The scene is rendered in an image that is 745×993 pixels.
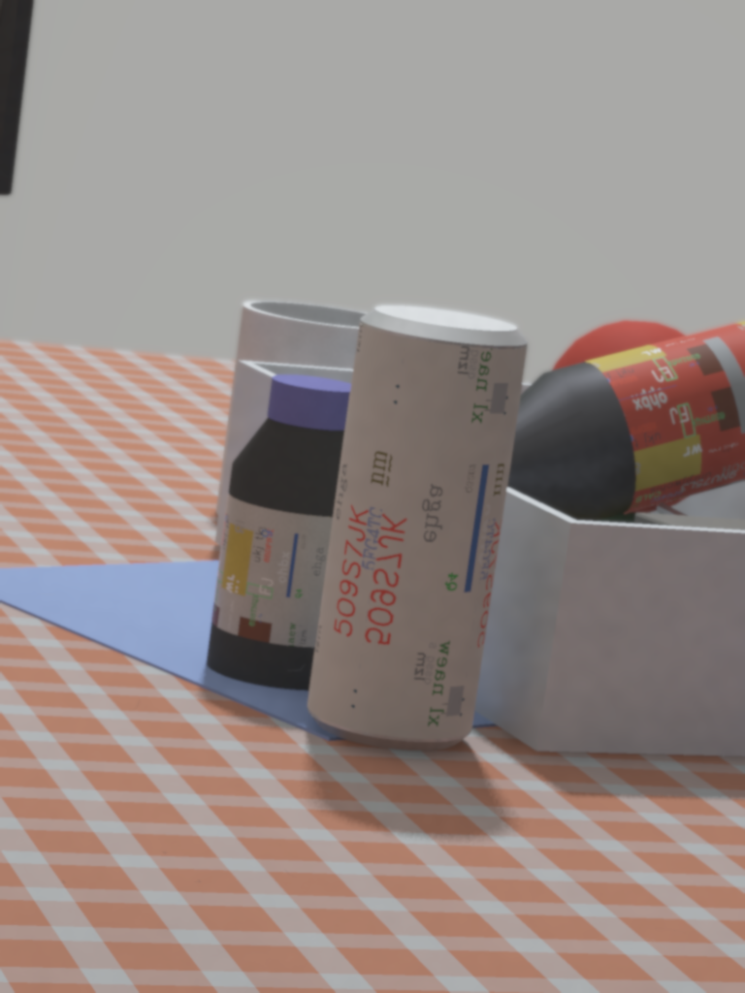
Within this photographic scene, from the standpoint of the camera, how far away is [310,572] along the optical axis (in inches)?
40.64

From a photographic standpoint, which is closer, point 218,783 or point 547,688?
point 218,783

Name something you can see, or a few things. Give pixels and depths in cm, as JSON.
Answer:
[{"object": "bottle", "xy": [634, 427], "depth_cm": 111.3}]

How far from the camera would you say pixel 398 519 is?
0.96 m

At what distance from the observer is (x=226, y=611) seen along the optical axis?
1.04 metres

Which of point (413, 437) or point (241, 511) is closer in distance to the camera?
point (413, 437)

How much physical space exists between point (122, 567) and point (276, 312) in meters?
0.20

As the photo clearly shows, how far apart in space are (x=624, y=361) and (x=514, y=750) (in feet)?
0.61

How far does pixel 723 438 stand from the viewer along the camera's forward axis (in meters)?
1.12

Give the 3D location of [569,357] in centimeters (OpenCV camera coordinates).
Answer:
(7.6, -5.4, 121.2)

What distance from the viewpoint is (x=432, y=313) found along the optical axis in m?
0.98

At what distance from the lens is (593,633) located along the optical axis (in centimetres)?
100.2

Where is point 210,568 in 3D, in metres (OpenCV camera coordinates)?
(-0.063, 0.028, 1.218)

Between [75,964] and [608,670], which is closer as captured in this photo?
[75,964]

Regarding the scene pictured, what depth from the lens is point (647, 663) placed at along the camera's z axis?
1012 mm

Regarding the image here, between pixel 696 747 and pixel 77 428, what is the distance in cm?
55.8

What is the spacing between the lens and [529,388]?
1132 millimetres

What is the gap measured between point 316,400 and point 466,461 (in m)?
0.09
